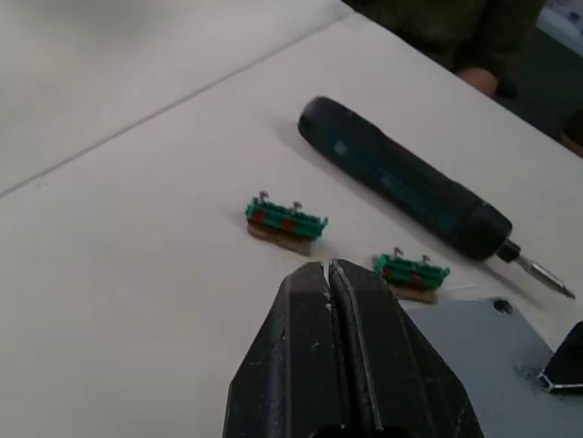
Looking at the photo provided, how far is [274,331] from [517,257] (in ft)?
1.08

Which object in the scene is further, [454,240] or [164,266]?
[454,240]

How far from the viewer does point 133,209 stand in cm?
27.4

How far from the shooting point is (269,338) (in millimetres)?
70

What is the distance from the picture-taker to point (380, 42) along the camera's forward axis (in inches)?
25.19

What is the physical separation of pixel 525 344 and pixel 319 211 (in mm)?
188

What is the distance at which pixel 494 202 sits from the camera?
0.43 meters

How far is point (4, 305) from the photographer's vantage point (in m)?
0.21

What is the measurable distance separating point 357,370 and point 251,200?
236mm

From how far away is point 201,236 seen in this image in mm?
279

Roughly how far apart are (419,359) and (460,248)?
0.31 metres

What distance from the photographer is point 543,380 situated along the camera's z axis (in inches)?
5.99

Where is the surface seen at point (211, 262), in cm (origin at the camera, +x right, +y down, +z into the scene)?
(-4.4, 2.4, 26.9)

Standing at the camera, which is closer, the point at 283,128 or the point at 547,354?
the point at 547,354

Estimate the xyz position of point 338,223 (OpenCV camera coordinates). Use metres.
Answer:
(0.032, 0.004, 0.335)

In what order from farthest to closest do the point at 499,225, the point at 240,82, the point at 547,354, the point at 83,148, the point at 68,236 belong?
the point at 240,82 > the point at 499,225 > the point at 83,148 > the point at 68,236 > the point at 547,354

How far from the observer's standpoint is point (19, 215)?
24.2 cm

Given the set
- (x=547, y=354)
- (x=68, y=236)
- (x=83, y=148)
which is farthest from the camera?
(x=83, y=148)

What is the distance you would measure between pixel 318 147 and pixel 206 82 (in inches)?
4.08

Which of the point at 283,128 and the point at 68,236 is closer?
the point at 68,236

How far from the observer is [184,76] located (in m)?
0.38

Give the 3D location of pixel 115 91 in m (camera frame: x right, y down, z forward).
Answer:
(-0.122, -0.089, 0.339)

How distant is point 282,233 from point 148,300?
0.318 ft
